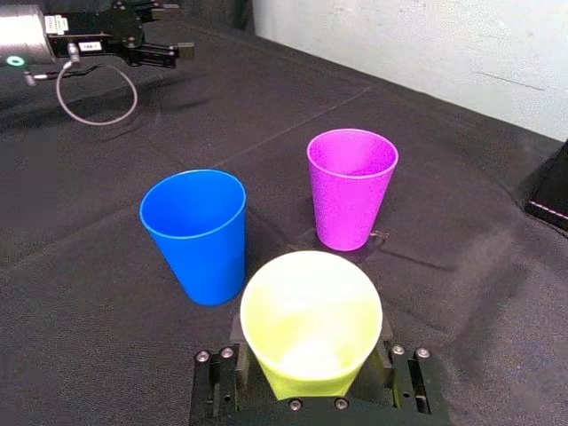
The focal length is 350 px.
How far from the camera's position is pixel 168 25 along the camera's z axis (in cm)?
78.3

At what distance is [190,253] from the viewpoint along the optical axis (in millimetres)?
198

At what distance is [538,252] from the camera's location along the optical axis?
0.924 feet

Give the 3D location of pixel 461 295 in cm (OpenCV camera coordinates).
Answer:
(12.7, 5.6, 25.4)

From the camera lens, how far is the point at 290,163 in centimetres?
38.1

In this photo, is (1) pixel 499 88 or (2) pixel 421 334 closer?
(2) pixel 421 334

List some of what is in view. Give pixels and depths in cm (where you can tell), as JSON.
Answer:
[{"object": "blue cup", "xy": [196, 232]}, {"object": "purple cup", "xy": [351, 185], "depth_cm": 22.8}, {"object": "yellow-green cup", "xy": [311, 319]}]

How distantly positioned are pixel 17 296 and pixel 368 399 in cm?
26.0

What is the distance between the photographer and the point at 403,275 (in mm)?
268

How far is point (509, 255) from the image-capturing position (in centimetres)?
28.1

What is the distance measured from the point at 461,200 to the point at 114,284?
313mm

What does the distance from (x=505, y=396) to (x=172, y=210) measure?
0.773 ft

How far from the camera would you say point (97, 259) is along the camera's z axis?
0.286 meters

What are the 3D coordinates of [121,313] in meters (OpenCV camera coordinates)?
(-0.119, 0.068, 0.248)

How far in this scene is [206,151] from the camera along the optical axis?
40.3 centimetres

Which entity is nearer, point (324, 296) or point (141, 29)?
point (324, 296)

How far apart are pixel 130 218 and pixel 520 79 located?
697mm

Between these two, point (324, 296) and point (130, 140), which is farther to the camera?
point (130, 140)
